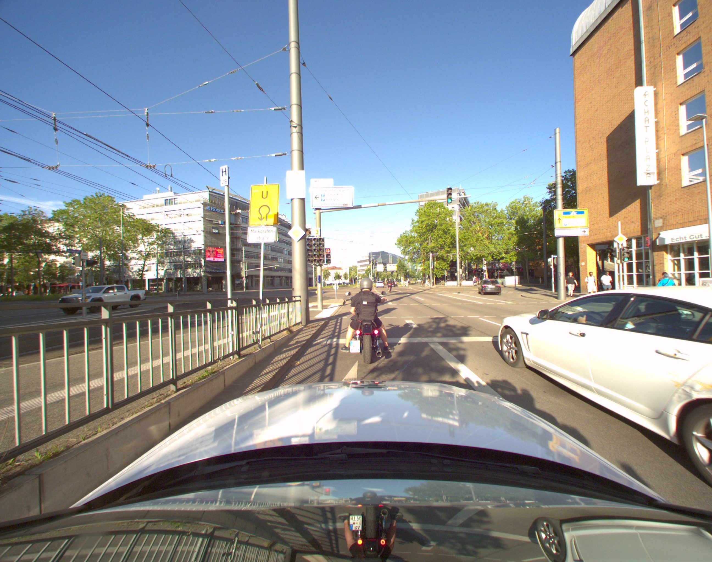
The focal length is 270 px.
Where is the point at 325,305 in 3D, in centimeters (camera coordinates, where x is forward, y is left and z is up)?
(1642, 221, -160)

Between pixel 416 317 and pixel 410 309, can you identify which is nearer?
pixel 416 317

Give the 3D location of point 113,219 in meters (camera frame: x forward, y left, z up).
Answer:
(52.15, 48.45, 11.61)

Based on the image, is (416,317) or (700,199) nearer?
(416,317)

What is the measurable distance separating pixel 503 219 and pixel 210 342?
7015 centimetres

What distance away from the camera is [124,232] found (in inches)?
1908

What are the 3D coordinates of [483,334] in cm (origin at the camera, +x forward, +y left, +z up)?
(748, -344, -151)

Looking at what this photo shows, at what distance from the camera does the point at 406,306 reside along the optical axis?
50.8ft

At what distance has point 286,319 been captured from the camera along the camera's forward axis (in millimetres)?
6981

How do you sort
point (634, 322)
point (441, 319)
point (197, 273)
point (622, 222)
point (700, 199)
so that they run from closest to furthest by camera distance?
point (634, 322) < point (441, 319) < point (700, 199) < point (622, 222) < point (197, 273)

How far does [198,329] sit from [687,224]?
74.4ft

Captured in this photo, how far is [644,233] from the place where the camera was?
54.7ft

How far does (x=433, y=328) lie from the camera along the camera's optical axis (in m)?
8.45

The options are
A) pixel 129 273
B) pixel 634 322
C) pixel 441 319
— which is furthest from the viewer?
pixel 129 273

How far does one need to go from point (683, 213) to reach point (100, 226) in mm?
76259

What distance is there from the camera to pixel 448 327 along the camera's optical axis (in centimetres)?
853

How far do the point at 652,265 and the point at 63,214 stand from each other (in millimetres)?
79368

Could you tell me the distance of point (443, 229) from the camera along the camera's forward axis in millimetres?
58980

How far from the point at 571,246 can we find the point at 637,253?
50.6 feet

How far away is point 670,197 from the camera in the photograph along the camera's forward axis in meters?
15.1

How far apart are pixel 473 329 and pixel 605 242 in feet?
66.4

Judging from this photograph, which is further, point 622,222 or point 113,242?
point 113,242

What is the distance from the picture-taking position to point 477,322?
941 cm
